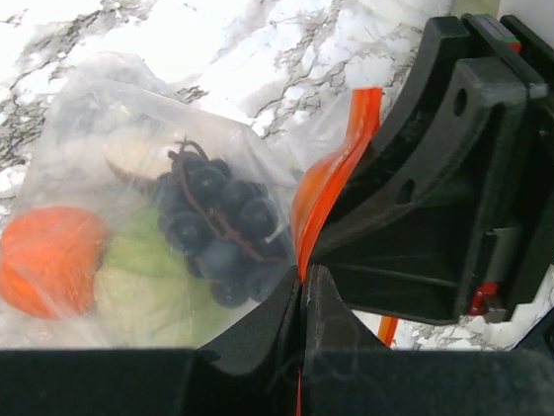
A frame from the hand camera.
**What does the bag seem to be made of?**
It seems to be made of clear plastic.

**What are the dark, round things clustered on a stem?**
A bunch of grapes

**How long would a straight line from the point at x=156, y=3 to the light-green cabbage ball seen at x=149, y=293 be? I need it in mm. Roughly is fine.**
258mm

**Is the gap between the camera and the point at x=70, y=329 smaller than 700mm?**
yep

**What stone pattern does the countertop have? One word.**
Marble

